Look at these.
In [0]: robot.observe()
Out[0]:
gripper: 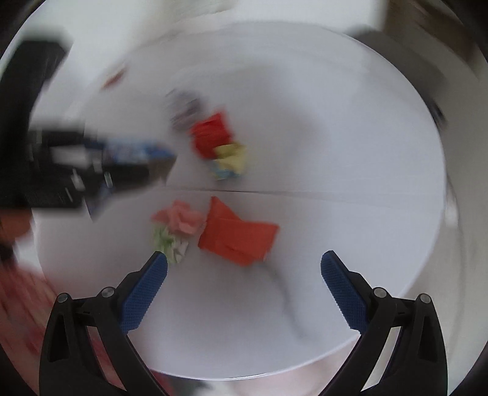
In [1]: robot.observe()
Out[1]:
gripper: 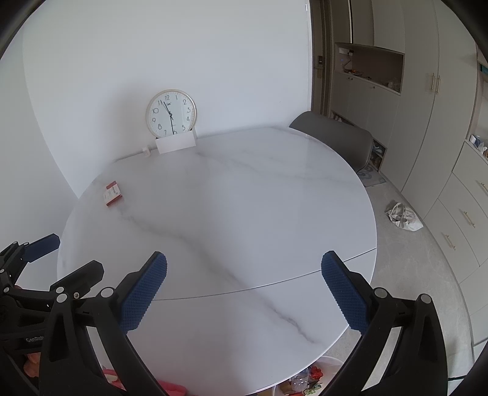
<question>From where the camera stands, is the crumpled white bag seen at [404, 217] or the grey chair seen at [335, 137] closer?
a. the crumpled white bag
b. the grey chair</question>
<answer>b.</answer>
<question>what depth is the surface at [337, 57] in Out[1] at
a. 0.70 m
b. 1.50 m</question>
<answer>b.</answer>
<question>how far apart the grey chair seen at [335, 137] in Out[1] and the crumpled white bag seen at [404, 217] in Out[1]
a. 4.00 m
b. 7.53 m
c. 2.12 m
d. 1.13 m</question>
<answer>d.</answer>
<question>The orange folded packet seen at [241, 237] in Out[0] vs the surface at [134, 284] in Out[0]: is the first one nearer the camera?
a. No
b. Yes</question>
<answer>a.</answer>
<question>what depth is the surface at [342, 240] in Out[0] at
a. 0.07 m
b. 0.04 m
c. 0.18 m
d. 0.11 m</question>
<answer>c.</answer>
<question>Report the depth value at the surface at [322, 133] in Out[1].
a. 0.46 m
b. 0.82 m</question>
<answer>b.</answer>
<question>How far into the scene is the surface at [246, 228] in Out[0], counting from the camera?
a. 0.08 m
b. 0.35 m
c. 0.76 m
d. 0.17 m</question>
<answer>d.</answer>
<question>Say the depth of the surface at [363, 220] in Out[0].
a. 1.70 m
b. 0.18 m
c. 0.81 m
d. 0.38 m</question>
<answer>b.</answer>
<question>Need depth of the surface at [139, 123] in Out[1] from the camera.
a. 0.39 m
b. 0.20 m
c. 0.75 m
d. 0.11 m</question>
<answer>c.</answer>
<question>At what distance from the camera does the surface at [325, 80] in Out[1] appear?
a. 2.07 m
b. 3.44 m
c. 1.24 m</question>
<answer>a.</answer>
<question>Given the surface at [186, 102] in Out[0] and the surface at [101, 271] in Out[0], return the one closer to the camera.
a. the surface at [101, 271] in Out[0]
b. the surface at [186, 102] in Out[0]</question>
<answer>a.</answer>
